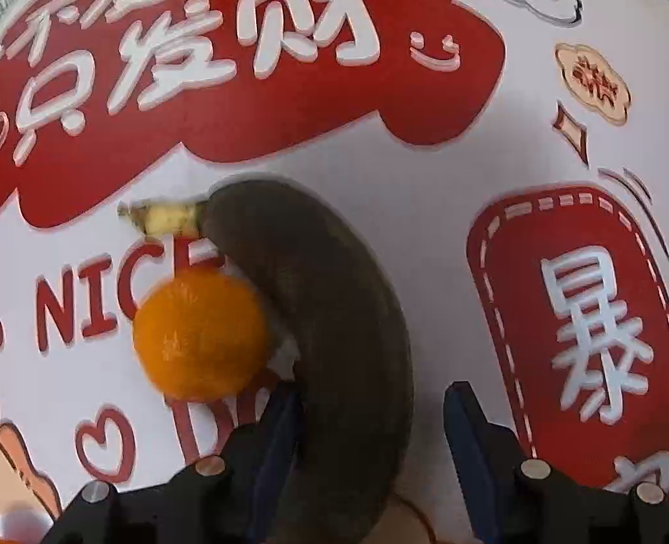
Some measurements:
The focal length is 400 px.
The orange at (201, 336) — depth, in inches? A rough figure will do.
4 in
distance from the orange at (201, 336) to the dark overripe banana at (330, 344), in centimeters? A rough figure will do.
3 cm
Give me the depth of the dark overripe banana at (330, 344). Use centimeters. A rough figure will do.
11 cm
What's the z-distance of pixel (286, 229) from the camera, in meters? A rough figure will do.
0.11 m
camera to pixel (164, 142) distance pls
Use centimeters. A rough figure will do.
15 cm
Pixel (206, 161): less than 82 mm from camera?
No
